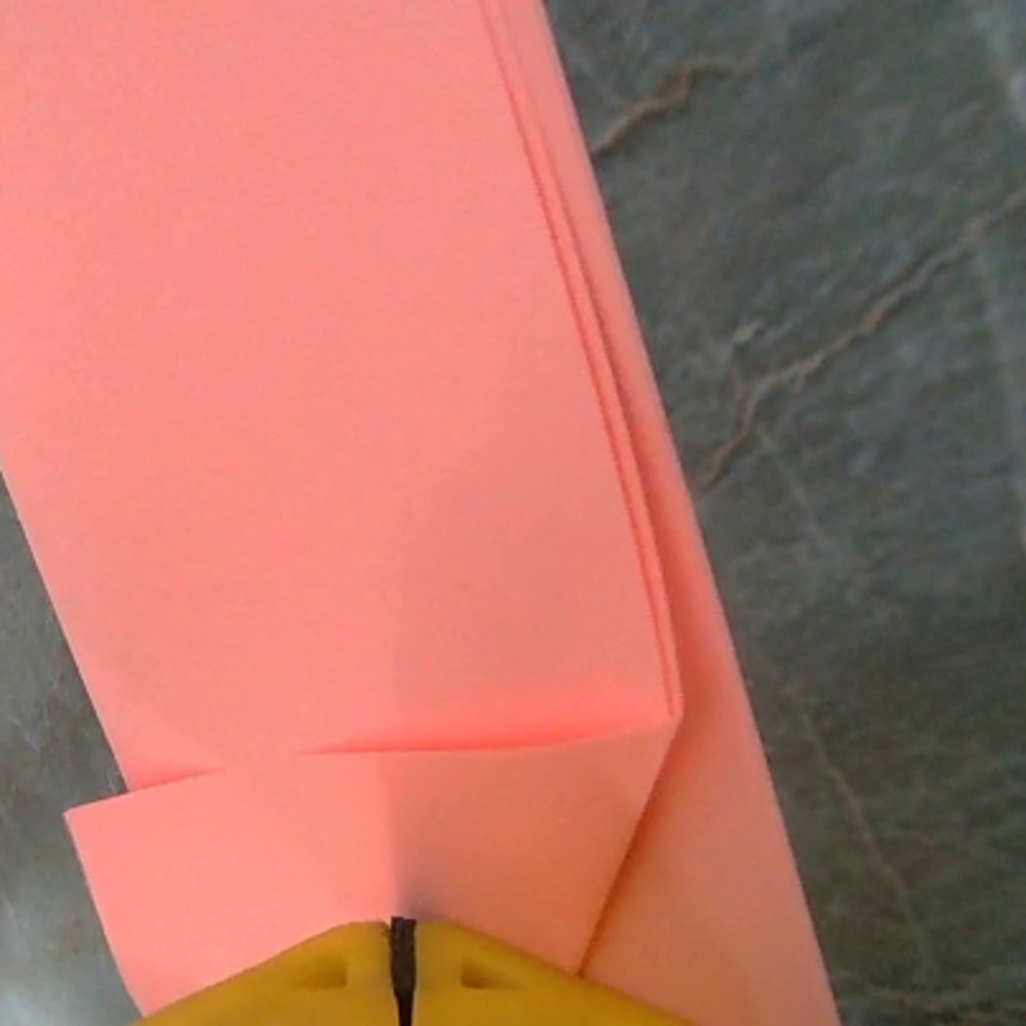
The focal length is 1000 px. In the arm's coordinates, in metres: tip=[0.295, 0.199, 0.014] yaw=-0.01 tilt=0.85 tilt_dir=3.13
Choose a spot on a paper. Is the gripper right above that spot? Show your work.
Paper: at (270, 265)
Where the gripper would land: (434, 966)
Offset right in the picture ~ -0.020 m
Offset up in the picture ~ 0.062 m
Picture right, in the arm's axes = (cos(yaw), sin(yaw)) = (cos(-0.01), sin(-0.01)) = (1.000, -0.010)
Picture up, in the arm's axes = (-sin(yaw), cos(yaw)) = (0.010, 1.000)
Move = offset right * picture right + offset up * picture up = -0.020 * (1.000, -0.010) + 0.062 * (0.010, 1.000) = (-0.019, 0.062) m
New position = tip + move = (0.295, 0.199) + (-0.019, 0.062) = (0.276, 0.261) m
Distance to move = sqrt((-0.019)**2 + 0.062**2) = 0.065 m
Lined up (within 0.02 m)? 0.065 >= 0.02, so no
